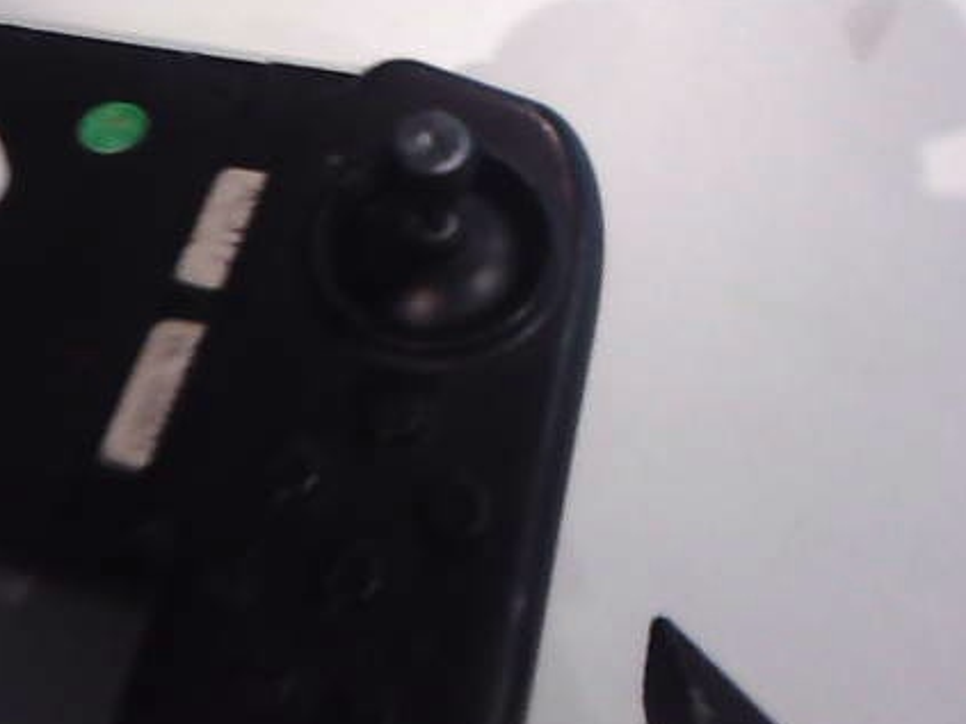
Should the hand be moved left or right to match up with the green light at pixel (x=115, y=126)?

left

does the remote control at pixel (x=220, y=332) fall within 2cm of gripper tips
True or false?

False.

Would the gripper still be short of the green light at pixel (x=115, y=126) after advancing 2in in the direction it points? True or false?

True.

